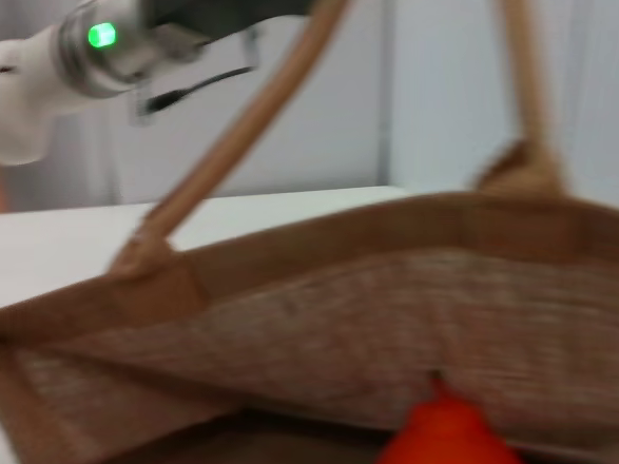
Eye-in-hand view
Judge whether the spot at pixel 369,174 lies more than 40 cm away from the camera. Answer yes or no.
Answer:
yes
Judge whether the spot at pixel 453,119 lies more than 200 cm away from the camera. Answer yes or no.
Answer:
no
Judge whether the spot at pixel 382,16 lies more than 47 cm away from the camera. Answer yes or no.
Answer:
yes
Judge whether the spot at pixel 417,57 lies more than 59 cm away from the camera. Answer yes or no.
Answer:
yes
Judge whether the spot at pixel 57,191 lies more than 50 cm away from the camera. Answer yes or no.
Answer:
yes
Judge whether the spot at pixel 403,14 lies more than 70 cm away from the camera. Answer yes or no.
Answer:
yes
